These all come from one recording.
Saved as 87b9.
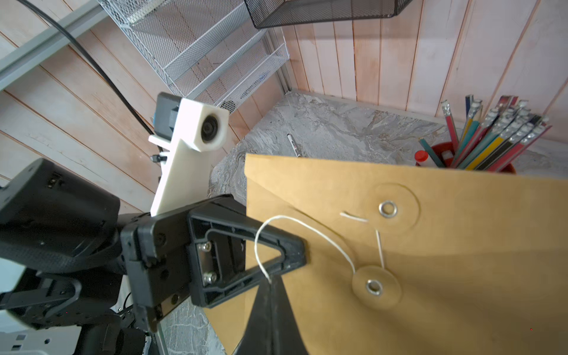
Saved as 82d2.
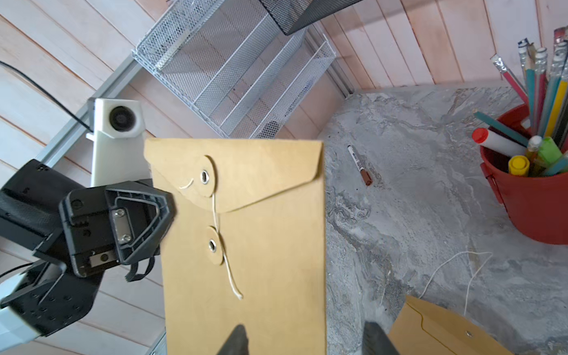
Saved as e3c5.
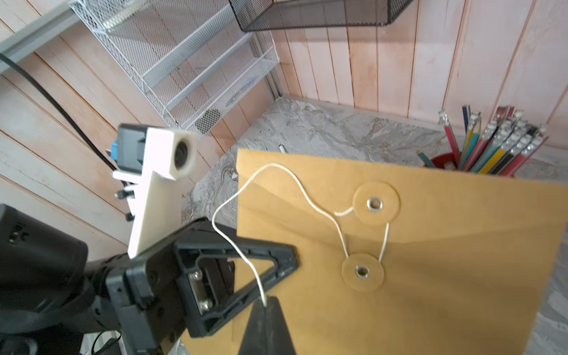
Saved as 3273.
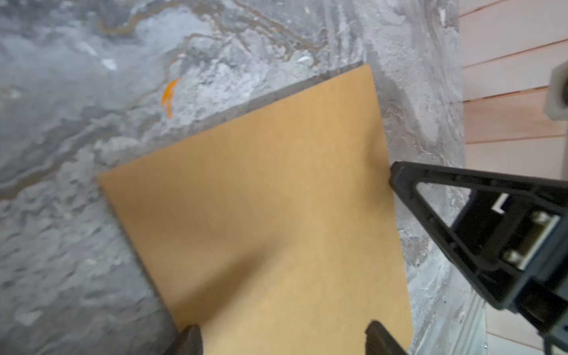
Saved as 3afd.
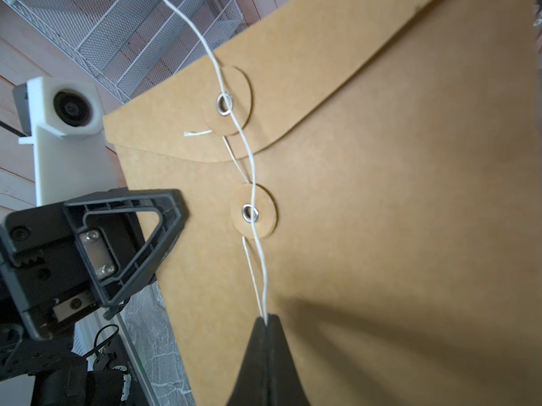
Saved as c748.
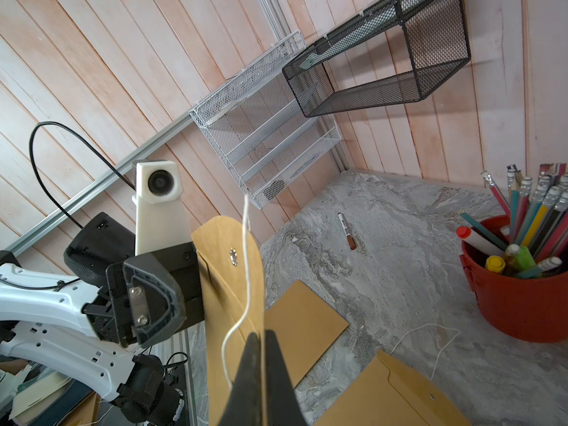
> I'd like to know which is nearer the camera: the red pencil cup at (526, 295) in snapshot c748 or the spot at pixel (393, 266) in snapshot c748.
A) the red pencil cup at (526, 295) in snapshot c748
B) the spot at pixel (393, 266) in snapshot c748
A
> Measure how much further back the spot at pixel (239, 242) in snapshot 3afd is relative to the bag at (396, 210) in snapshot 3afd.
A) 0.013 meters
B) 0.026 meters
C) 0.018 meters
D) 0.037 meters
D
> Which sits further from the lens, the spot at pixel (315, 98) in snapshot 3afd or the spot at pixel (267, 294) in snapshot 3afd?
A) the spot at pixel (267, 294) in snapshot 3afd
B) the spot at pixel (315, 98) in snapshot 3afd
A
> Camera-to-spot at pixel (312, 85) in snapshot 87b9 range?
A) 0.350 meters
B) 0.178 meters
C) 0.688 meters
C
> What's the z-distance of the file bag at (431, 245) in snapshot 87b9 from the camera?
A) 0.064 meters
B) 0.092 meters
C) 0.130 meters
B
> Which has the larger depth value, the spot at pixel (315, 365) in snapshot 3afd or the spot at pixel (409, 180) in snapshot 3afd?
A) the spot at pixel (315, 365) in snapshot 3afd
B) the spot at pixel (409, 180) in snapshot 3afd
A
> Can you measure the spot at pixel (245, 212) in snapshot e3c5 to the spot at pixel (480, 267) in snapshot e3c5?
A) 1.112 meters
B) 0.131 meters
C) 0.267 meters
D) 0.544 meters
B
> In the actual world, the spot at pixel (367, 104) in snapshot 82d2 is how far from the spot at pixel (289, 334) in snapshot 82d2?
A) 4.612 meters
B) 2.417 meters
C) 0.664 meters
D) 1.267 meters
C
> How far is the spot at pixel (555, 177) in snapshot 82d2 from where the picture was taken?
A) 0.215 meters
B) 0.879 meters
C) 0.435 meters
A
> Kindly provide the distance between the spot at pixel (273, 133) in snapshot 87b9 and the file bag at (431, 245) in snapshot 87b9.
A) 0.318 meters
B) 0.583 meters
B
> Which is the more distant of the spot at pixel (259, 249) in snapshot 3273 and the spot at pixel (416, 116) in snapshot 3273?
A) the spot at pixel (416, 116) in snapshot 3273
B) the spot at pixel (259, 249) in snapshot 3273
A
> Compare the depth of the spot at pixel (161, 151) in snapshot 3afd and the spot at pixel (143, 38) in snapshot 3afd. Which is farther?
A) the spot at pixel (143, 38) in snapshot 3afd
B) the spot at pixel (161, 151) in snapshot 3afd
A
